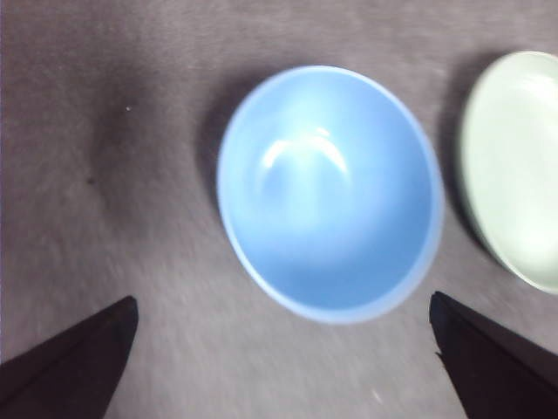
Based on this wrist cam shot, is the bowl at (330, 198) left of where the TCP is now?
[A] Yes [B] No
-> [B]
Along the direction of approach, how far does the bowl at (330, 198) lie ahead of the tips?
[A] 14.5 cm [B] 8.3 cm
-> [A]
